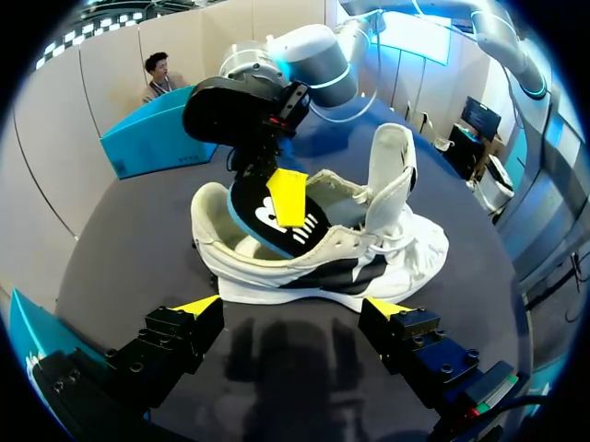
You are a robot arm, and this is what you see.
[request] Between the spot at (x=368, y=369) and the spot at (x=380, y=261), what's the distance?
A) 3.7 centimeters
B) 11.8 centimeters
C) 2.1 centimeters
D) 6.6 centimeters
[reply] B) 11.8 centimeters
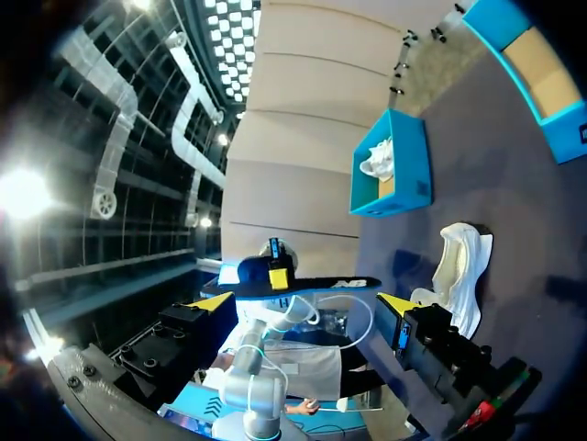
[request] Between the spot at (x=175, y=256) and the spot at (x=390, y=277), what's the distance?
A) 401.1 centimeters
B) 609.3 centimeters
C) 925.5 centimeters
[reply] B) 609.3 centimeters
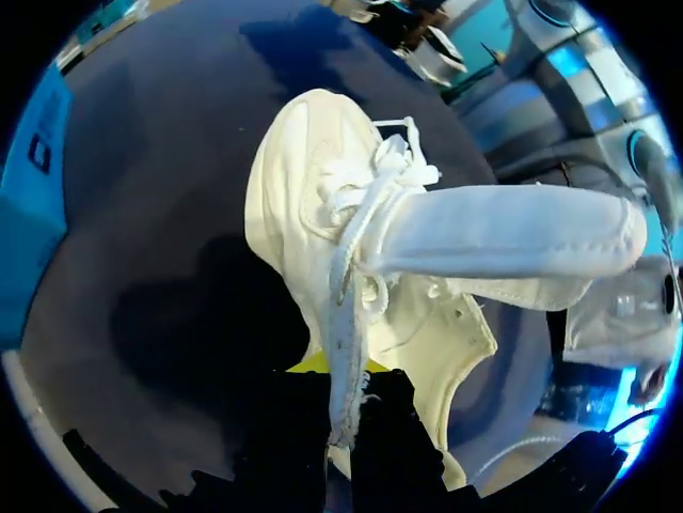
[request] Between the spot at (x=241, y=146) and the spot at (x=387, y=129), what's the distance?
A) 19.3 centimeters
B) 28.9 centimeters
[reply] A) 19.3 centimeters
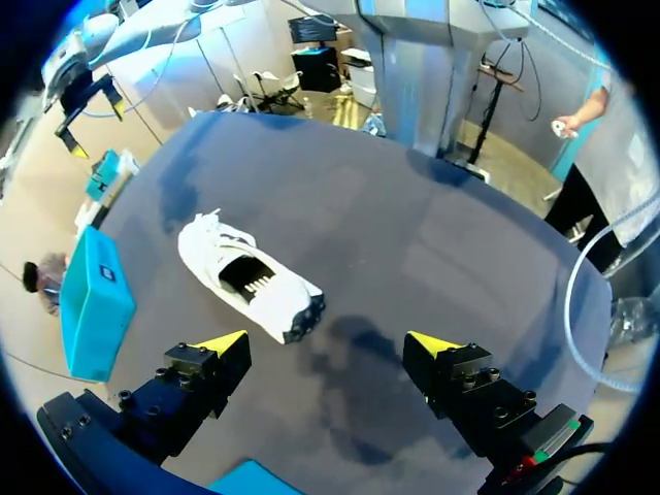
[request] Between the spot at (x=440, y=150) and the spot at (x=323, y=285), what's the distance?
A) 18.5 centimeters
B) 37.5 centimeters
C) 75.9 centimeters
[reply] C) 75.9 centimeters
